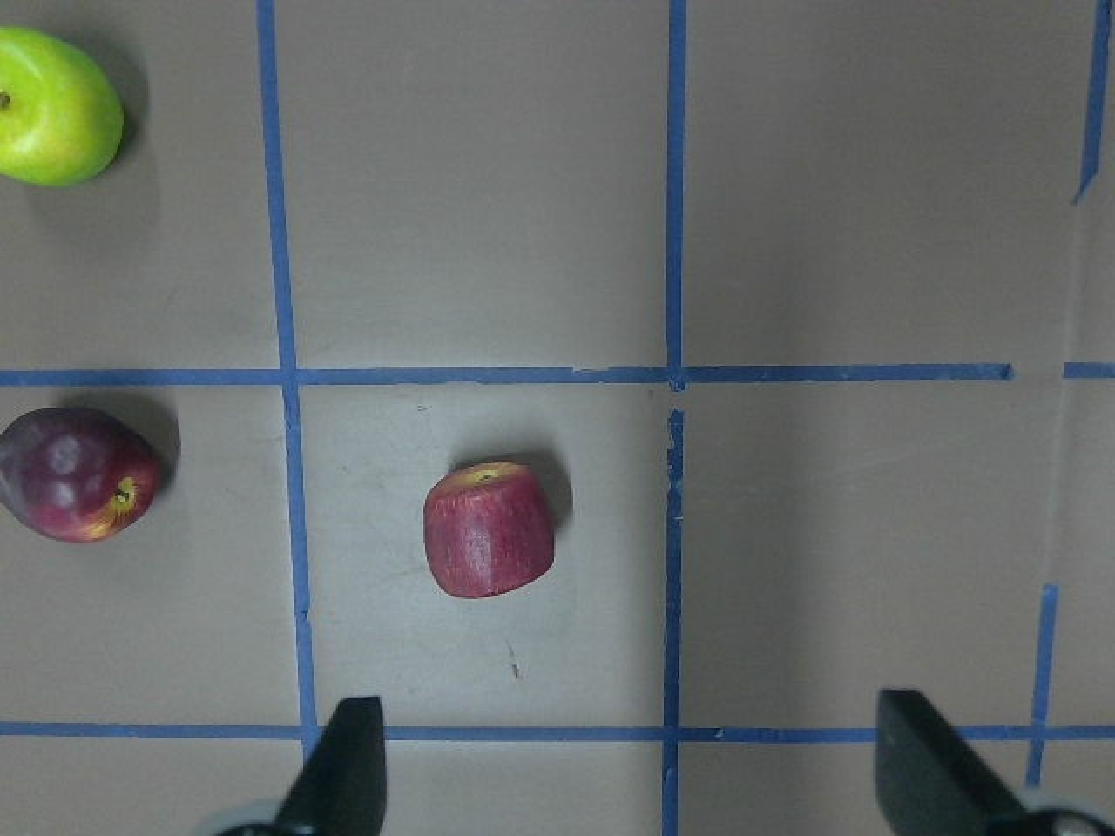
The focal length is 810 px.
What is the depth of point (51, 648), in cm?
53.3
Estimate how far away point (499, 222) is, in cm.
48.4
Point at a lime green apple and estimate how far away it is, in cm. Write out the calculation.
Position in the image: (54, 105)
Opposite edges: (62, 40), (62, 185)
Size in pixels = 185 - 40 = 145 px
Real size ≈ 7.6 cm
Depth = focal length * real size / size in pixels = 810 * 7.6 / 145 = 42.5 cm
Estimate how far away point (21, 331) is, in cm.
50.2
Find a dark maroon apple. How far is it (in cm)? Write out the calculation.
Position in the image: (72, 472)
Opposite edges: (81, 408), (81, 542)
Size in pixels = 542 - 408 = 134 px
Real size ≈ 7.7 cm
Depth = focal length * real size / size in pixels = 810 * 7.7 / 134 = 46.5 cm
